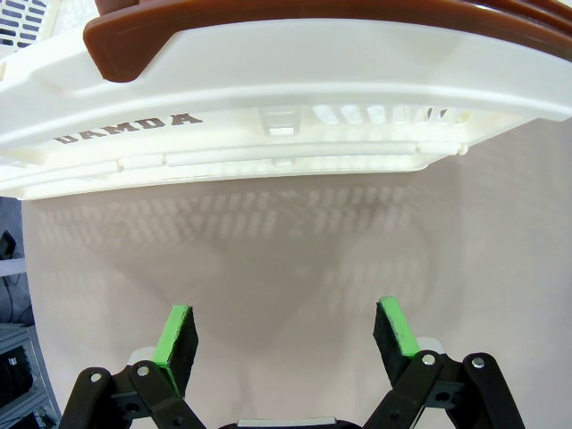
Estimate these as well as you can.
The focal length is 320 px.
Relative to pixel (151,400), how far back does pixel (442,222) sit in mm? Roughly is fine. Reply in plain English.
Close to 170 millimeters.
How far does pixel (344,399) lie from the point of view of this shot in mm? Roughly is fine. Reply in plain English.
It's 245 millimeters away.
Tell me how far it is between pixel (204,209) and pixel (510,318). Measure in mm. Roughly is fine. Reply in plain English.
~293 millimeters
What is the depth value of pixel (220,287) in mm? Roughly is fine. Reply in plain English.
248 millimeters or so.
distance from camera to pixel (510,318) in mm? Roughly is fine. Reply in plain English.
It's roughly 244 millimeters from the lens.
